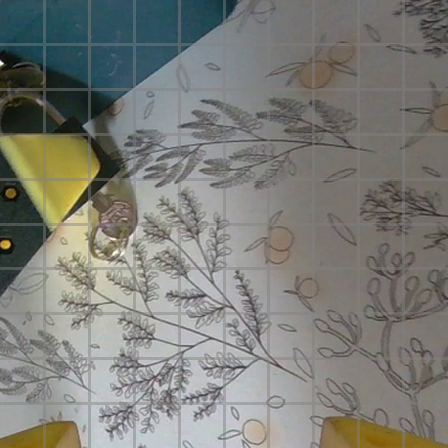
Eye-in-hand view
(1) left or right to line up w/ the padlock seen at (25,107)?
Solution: Left.
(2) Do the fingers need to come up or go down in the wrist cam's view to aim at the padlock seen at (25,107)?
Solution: Up.
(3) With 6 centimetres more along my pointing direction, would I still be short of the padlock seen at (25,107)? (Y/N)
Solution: Y.
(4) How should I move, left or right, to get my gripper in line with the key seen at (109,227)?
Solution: Left.
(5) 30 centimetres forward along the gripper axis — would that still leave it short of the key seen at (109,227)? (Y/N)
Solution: N.
